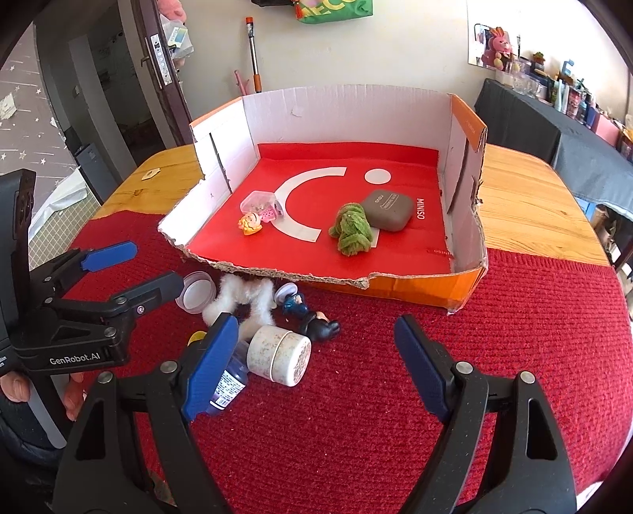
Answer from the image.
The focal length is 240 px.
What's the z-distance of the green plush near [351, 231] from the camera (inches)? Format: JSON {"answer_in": 7.6}
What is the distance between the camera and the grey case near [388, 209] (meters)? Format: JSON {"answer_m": 0.213}
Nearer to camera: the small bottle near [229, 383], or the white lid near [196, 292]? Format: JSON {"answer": "small bottle"}
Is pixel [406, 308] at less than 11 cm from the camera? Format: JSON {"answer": false}
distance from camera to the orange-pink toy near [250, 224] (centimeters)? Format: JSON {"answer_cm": 22.9}
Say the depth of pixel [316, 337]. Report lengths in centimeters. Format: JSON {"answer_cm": 15.6}
